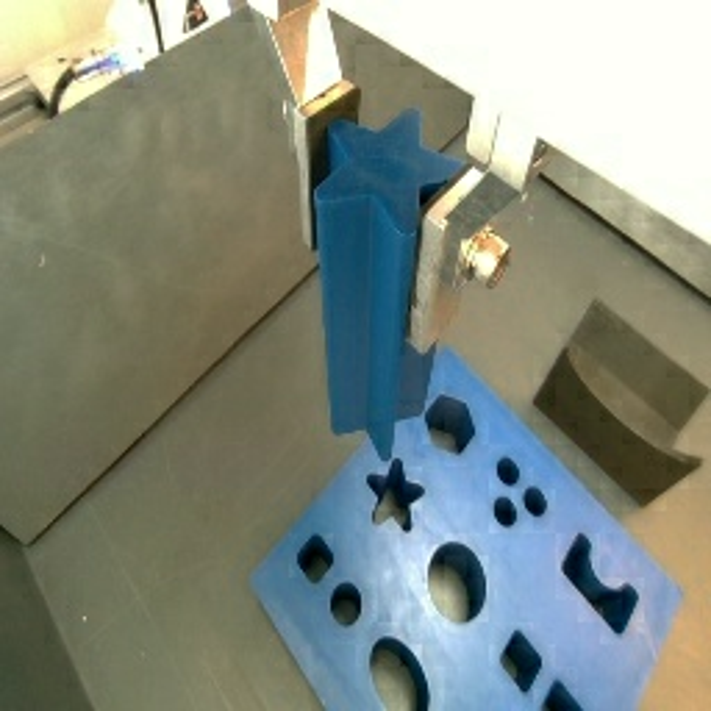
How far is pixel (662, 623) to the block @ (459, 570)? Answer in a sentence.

The distance of pixel (662, 623) from the block @ (459, 570) is about 144 mm.

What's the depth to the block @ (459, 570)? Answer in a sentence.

The block @ (459, 570) is at a depth of 361 mm.

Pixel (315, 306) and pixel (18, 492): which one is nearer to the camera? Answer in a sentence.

Of pixel (315, 306) and pixel (18, 492), the lower depth value goes to pixel (18, 492).

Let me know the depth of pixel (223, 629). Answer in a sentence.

In camera coordinates, pixel (223, 629) has a depth of 349 mm.

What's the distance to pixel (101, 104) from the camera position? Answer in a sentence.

The camera sees pixel (101, 104) at a depth of 369 mm.

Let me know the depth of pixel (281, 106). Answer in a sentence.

The z-distance from the camera to pixel (281, 106) is 462 mm.

